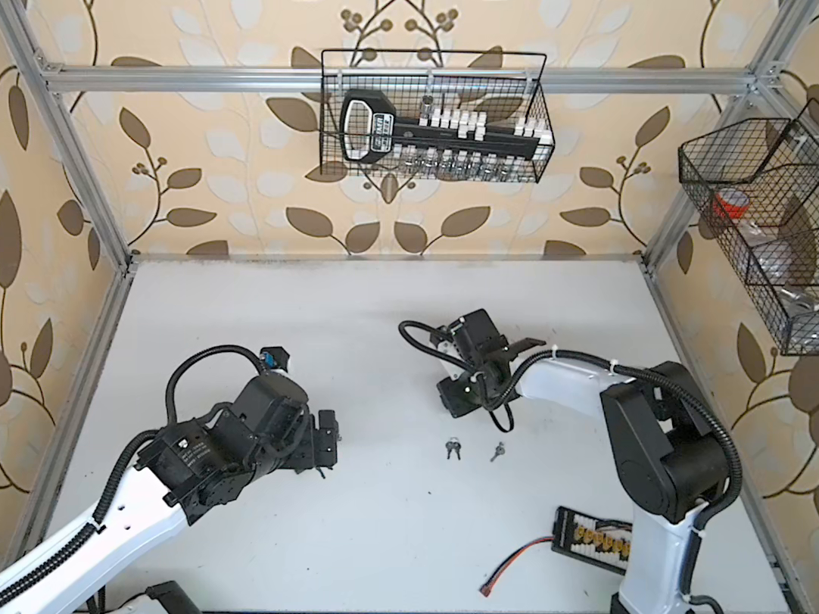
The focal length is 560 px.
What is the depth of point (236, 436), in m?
0.553
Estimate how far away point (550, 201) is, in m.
1.146
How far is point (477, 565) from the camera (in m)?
0.827
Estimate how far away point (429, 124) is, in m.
0.843
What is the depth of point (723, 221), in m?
0.829
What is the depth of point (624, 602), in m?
0.660
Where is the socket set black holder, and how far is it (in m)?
(454, 135), 0.846 m
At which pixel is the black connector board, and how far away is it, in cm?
(596, 541), 82.8 cm
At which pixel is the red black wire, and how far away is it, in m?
(487, 590), 0.804 m
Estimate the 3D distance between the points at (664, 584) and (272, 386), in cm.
46.9
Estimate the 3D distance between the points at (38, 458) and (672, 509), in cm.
96.9
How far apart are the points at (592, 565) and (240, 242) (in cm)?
90.9
